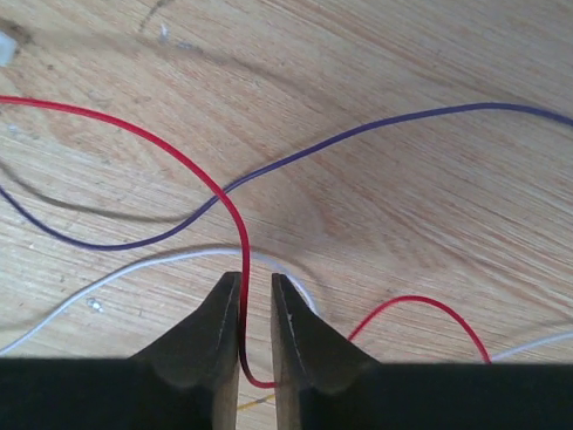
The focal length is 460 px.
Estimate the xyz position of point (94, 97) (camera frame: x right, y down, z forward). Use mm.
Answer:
(-58, -35, 138)

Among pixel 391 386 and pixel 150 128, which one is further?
pixel 150 128

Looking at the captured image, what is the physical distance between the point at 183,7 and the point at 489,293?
0.143 metres

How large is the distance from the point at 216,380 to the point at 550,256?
0.145m

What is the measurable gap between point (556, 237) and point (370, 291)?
0.222 ft

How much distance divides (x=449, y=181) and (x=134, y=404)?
137 mm

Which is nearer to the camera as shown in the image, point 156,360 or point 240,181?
point 156,360

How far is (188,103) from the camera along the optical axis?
140 mm

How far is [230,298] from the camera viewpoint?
0.380 feet

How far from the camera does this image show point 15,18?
0.419 feet

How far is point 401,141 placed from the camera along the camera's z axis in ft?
0.486

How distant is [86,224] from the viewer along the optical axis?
154mm

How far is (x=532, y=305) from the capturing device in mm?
176

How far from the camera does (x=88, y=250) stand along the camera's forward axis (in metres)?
0.158

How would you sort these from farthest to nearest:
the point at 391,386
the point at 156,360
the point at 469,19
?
the point at 469,19 → the point at 156,360 → the point at 391,386

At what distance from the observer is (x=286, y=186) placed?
0.152 meters

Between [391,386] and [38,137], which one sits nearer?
[391,386]

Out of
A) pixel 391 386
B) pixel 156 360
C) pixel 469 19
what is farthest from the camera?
pixel 469 19

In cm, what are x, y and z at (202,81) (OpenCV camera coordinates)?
(-2.5, -4.0, 13.8)

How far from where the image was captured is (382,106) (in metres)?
0.144

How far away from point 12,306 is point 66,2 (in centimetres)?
10.8

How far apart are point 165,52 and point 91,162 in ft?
0.139

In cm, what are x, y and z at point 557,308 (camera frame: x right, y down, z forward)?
(10.4, 3.6, 17.7)
